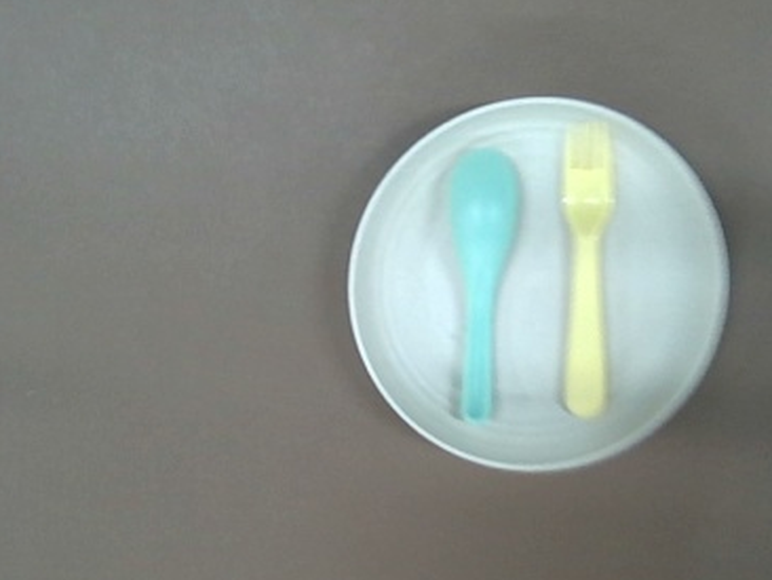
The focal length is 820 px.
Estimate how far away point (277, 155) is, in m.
0.43
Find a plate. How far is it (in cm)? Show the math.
Pixel: (665, 254)
Edge pixels: (349, 284), (726, 284)
Apparent size = 726 - 349 = 377 px
Actual size ~ 20.2 cm
Distance from the camera = focal length * actual size / apparent size = 820 * 20.2 / 377 = 43.9 cm
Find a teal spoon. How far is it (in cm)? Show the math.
Pixel: (486, 190)
Edge pixels: (485, 148), (485, 418)
Apparent size = 418 - 148 = 270 px
Actual size ~ 14.5 cm
Distance from the camera = focal length * actual size / apparent size = 820 * 14.5 / 270 = 44.0 cm
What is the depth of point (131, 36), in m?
0.41
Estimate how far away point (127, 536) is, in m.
0.49
